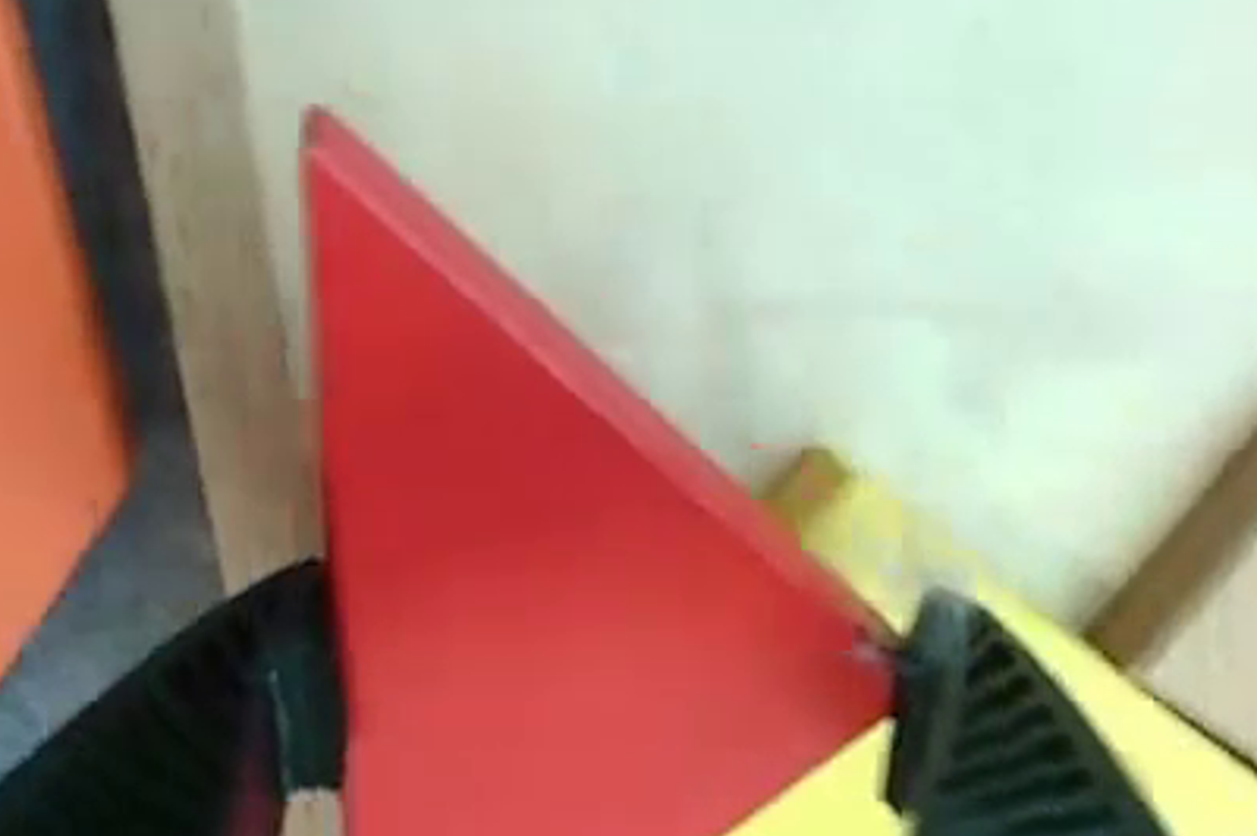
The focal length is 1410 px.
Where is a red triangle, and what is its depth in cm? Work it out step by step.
Location: (526, 573)
Edge pixels: (339, 596), (815, 563)
Size in the image = √((815 - 339)² + (596 - 563)²) = 477 px
Real size ≈ 3.8 cm
Distance = focal length × real size / size in the image = 1410 × 3.8 / 477 = 11.2 cm
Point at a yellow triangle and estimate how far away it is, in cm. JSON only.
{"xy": [859, 828], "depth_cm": 14.4}
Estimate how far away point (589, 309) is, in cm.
13.1
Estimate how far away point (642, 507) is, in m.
0.11
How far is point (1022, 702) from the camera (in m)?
0.10
